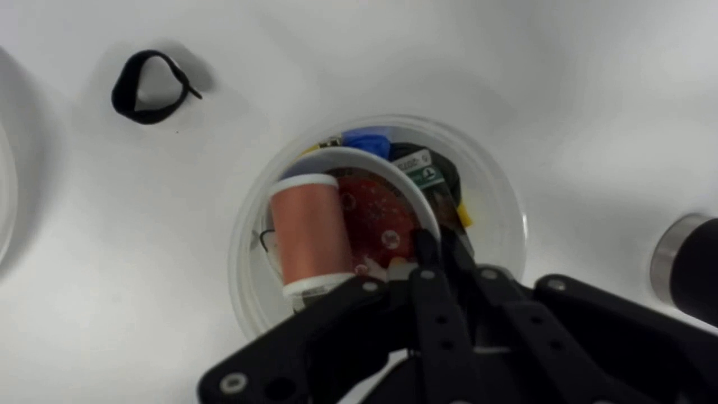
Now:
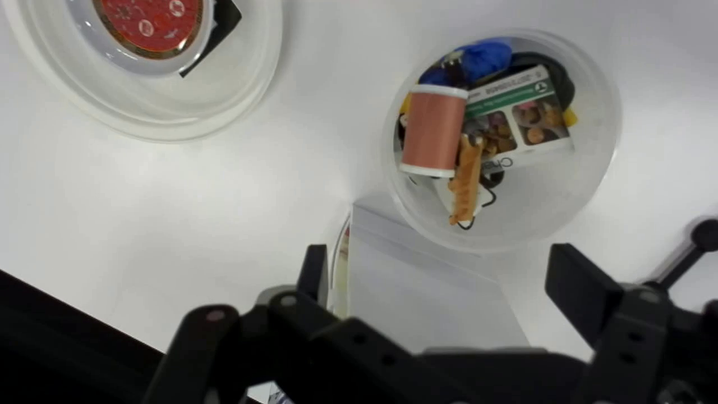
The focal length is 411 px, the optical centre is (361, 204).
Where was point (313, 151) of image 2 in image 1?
[88, 348]
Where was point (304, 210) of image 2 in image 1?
out of view
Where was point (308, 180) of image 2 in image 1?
[80, 387]
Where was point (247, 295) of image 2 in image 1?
out of view
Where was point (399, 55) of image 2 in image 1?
[210, 229]
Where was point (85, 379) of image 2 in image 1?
out of view
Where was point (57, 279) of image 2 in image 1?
out of view
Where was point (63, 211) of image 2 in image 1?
out of view
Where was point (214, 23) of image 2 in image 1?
out of view
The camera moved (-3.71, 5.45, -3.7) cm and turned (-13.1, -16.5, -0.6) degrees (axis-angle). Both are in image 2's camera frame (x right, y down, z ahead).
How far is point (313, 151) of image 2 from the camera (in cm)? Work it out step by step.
Match in image 1: (88, 348)
Lens distortion: small
Without the rotation = (88, 348) rotated by (13.1, 16.5, 0.6) degrees = (242, 235)
Parallax in y = 235 - 151 = 84 px
Pixels from centre = 235 - 204 = 31 px
Depth = (focal length × move down - pixels from centre × move ahead) / parallax = (411 × 5.45 - 31 × (-3.7)) / 84 = (2239.95 - (-114.7)) / 84 = 2354.65 / 84 = 28.0 cm
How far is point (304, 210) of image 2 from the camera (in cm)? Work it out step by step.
Match in image 1: out of view, so can't triangulate
Depth ≈ 30.1 cm
